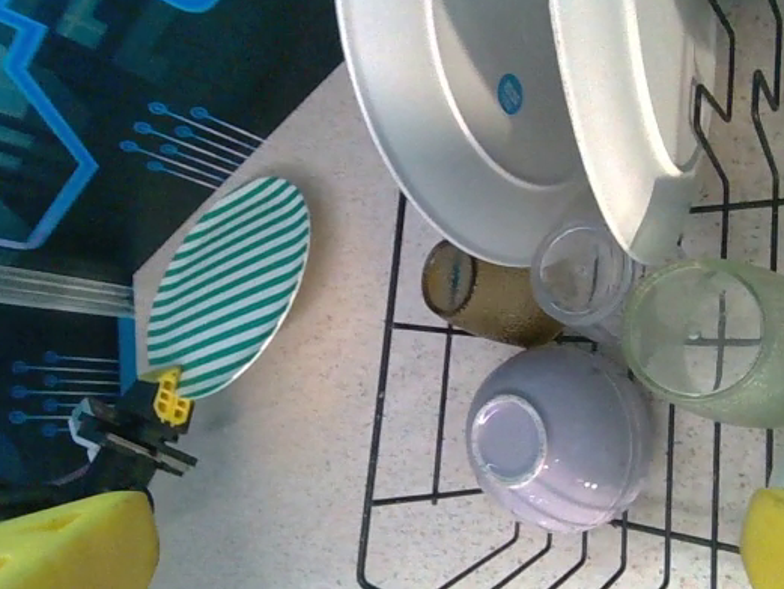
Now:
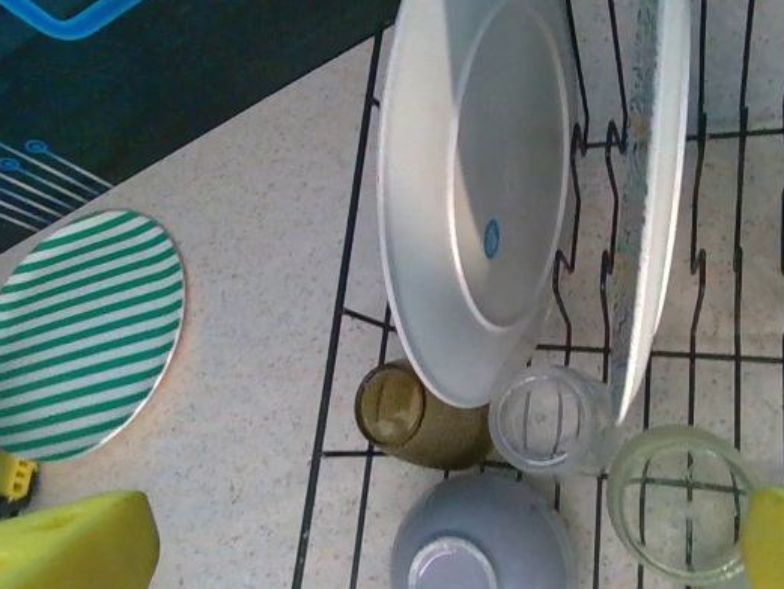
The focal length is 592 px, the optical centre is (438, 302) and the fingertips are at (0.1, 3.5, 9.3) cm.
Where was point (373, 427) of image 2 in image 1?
[436, 299]
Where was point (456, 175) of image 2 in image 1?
[441, 27]
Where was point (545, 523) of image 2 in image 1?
[606, 384]
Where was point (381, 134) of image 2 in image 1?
out of view
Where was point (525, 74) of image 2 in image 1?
out of view
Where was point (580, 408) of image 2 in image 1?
[614, 257]
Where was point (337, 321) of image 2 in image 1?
[401, 208]
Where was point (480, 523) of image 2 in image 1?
[535, 382]
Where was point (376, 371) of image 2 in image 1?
[436, 250]
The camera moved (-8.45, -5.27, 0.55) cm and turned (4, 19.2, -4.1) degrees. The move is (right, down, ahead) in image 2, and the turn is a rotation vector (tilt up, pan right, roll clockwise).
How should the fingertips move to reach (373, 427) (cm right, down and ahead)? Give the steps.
In image 1: (436, 299)
Lens distortion: small
Corrected for the turn = (436, 299) rotated by (-4, -19.2, 4.1) degrees = (228, 334)
Disparity in x = 228 - 373 = -145 px
Pixels from centre = 228 - 438 = -210 px
Depth = (focal length * move right - pixels from centre * move ahead) / disparity = (592 * (-8.45) - (-210) * 0.55) / (-145) = (-5002.4 - (-115.5)) / (-145) = -4886.9 / (-145) = 33.7 cm
Right of the camera = (x - centre x) * depth / focal length = (373 - 438) * 33.7 / 592 = -3.7 cm
Down from the camera = (y - centre y) * depth / focal length = (427 - 302) * 33.7 / 592 = 7.1 cm
Offset = (right, down, depth) - fingertips = (-3.7, 7.1, 33.7) - (0.1, 3.5, 9.3) = (-3.8, 3.6, 24.4) cm
If I closed now, would that point be between the fingertips? no
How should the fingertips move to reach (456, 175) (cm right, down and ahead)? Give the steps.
In image 1: (441, 27)
Lens distortion: small
Corrected for the turn = (441, 27) rotated by (-4, -19.2, 4.1) degrees = (258, 57)
Disparity in x = 258 - 456 = -198 px
Pixels from centre = 258 - 438 = -180 px
Depth = (focal length * move right - pixels from centre * move ahead) / disparity = (592 * (-8.45) - (-180) * 0.55) / (-198) = (-5002.4 - (-99)) / (-198) = -4903.4 / (-198) = 24.8 cm
Right of the camera = (x - centre x) * depth / focal length = (456 - 438) * 24.8 / 592 = 0.8 cm
Down from the camera = (y - centre y) * depth / focal length = (175 - 302) * 24.8 / 592 = -5.3 cm
Offset = (right, down, depth) - fingertips = (0.8, -5.3, 24.8) - (0.1, 3.5, 9.3) = (0.7, -8.8, 15.5) cm
If I closed now, would that point be between the fingertips? no
